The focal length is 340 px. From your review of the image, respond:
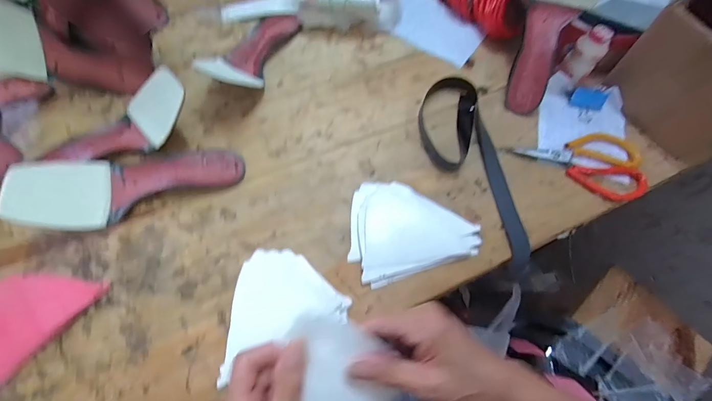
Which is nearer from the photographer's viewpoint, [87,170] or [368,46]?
[87,170]

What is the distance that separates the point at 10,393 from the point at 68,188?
0.702 ft

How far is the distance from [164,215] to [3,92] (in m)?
0.30

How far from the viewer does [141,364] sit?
35.1cm

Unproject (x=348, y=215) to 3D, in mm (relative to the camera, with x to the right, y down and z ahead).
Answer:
(-10, 19, 438)

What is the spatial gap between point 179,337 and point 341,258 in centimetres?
19.6

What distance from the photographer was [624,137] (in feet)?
1.73

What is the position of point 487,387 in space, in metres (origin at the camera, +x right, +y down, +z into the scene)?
(0.093, 0.133, 0.240)

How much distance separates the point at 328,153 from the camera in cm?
48.2

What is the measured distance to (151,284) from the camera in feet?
1.28

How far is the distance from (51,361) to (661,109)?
2.766 feet

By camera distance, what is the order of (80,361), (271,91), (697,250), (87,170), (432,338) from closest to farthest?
(432,338)
(80,361)
(87,170)
(271,91)
(697,250)

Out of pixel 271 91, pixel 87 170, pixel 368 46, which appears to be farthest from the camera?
pixel 368 46

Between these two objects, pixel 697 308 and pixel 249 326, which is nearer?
pixel 249 326

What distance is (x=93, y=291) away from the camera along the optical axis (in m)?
0.38

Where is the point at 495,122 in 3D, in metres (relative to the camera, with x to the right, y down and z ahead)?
(0.216, -0.121, 0.524)

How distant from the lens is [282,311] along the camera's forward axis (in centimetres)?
37.5

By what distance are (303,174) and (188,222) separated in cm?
15.7

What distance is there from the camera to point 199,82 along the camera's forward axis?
0.53 metres

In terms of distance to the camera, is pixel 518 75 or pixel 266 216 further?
pixel 518 75

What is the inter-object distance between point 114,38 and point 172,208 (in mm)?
292

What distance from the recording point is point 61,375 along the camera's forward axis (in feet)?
1.13

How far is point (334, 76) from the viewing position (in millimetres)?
550
